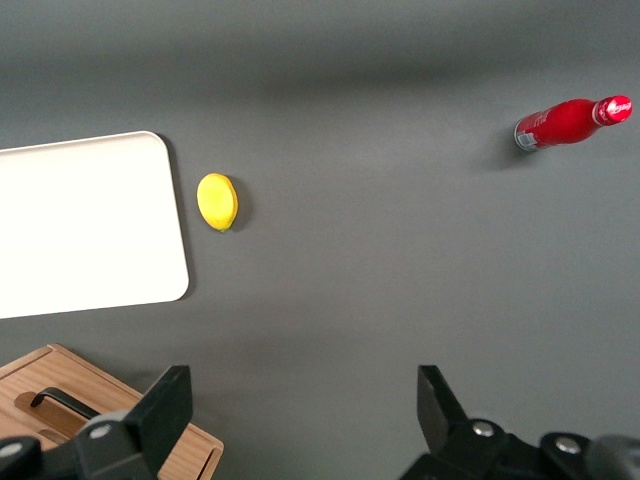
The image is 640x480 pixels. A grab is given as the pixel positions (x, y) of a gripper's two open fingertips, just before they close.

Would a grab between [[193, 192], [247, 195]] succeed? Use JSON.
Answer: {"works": true}

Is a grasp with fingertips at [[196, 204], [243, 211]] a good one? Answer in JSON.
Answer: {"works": true}

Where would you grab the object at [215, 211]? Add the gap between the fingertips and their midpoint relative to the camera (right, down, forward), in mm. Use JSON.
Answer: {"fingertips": [[195, 204], [246, 201]], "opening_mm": 80, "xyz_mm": [-159, -57, 593]}

